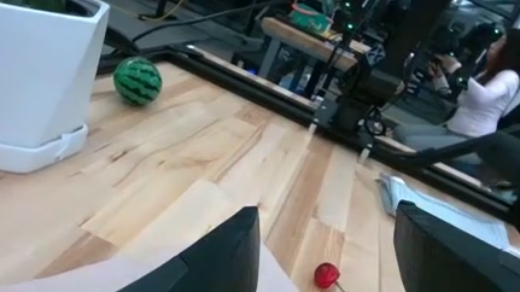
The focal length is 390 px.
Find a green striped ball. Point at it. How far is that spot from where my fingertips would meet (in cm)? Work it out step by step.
Where the fingertips would meet: at (325, 221), depth ≈ 11.0 cm
Green striped ball: at (135, 75), depth ≈ 50.7 cm
Forward = object depth − fingertip depth = 50.7 − 11.0 = 39.7 cm
Right of the fingertips ≈ -21.0 cm
Down from the fingertips ≈ -12.0 cm
Distance = √(forward² + right² + down²) = √(39.7² + (-21.0)² + (-12.0)²) = 46.5 cm
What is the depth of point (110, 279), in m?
0.275
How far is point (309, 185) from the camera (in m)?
0.533
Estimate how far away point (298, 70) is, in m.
2.406
